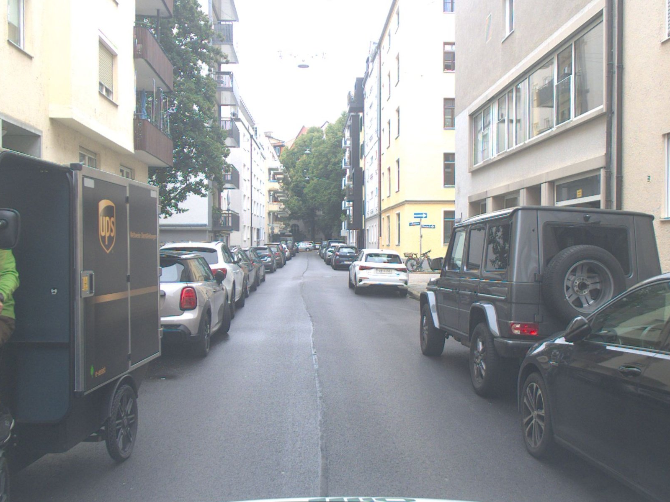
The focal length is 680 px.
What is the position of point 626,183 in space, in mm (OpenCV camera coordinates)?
(5319, -1179, 12392)

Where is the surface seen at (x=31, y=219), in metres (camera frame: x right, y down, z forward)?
(-1.86, -0.18, 4.11)

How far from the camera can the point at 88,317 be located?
428cm

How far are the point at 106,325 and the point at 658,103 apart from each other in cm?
1017

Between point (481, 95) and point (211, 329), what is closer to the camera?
point (211, 329)

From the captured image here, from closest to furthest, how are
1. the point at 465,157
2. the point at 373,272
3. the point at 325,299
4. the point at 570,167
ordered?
the point at 570,167 → the point at 325,299 → the point at 373,272 → the point at 465,157

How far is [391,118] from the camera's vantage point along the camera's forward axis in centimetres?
4655

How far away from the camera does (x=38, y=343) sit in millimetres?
4117

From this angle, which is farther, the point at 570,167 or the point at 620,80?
the point at 570,167

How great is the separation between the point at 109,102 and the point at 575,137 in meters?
11.9

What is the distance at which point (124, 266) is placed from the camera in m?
4.58

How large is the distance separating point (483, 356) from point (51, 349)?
4827 mm

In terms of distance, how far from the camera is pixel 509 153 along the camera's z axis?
19.2 m

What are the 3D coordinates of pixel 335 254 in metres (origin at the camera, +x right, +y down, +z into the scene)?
(0.03, 0.22, 41.94)

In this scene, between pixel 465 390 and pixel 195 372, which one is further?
pixel 195 372

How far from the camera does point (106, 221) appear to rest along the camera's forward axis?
14.7 feet

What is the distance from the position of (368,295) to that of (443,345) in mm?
11879

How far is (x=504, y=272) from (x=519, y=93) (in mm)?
13036

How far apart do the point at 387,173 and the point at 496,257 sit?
138ft

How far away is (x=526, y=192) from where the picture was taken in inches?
697

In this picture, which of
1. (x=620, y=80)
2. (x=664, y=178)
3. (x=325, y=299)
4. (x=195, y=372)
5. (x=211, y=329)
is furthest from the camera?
(x=325, y=299)

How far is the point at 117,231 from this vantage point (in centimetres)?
465

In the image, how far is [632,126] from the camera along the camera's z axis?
12.2 m
